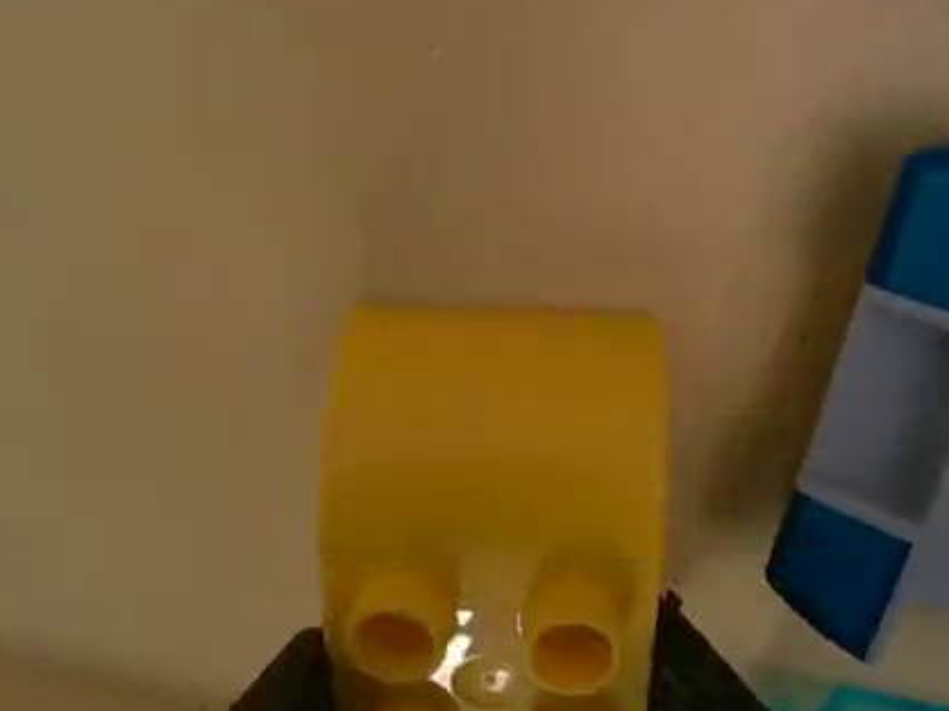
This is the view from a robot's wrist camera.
how far r the fingers from the yellow block located at (493, 430)
Measure in inches. Answer in a sentence.
The gap is 1.2 inches.

